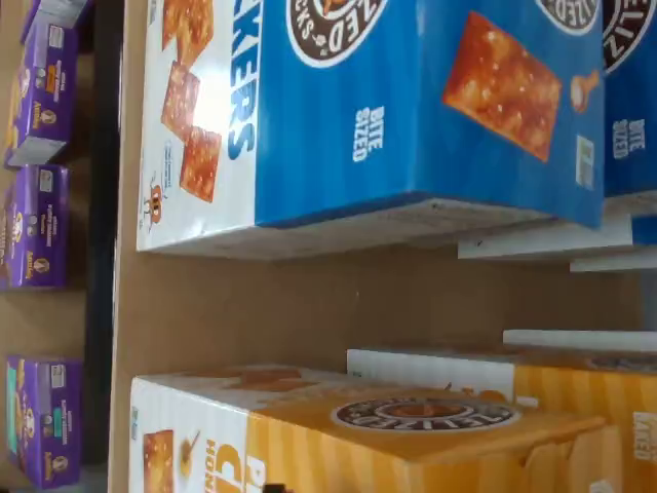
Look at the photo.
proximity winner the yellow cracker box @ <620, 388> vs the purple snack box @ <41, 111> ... the yellow cracker box
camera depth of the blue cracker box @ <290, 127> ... 7.5 inches
